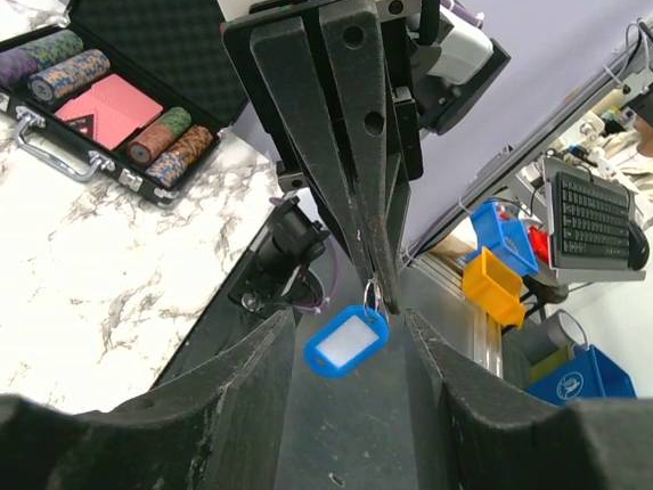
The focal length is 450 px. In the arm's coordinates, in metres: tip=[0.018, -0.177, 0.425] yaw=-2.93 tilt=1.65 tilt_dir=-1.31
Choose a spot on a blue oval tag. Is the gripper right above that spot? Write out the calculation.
Blue oval tag: at (345, 342)
Where the gripper would land: below the image
Offset right in the image ≈ 0.016 m
Offset up in the image ≈ 0.014 m
Image right, in the arm's axes = (cos(yaw), sin(yaw)) = (cos(-2.93), sin(-2.93)) = (-0.978, -0.210)
Image up, in the arm's axes = (-sin(yaw), cos(yaw)) = (0.210, -0.978)
Move = offset right × image right + offset up × image up = 0.016 × (-0.978, -0.210) + 0.014 × (0.210, -0.978) = (-0.013, -0.017) m
New position = tip + move = (0.018, -0.177) + (-0.013, -0.017) = (0.005, -0.194) m
Length of the move = √((-0.013)² + (-0.017)²) = 0.021 m
Lined up (within 0.02 m)? 0.021 ≥ 0.02, so no
